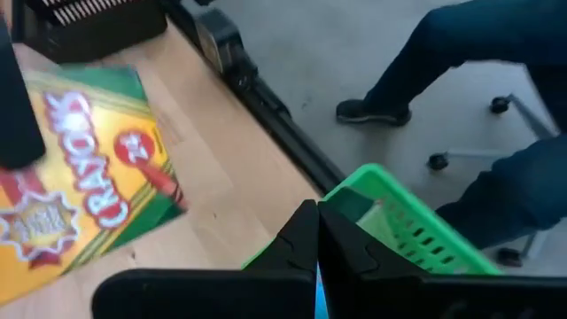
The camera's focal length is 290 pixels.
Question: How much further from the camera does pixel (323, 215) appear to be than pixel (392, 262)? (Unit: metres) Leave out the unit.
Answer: 0.028

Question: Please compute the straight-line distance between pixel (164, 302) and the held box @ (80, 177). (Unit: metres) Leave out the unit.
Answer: 0.102

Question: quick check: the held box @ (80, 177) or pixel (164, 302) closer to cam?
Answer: pixel (164, 302)

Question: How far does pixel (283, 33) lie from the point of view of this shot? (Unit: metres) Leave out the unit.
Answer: 1.291

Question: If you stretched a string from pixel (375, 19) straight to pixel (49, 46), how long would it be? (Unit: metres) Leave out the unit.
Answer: 1.303

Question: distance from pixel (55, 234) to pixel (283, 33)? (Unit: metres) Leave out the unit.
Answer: 1.332

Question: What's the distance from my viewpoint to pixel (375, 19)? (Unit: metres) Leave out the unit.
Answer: 1.293

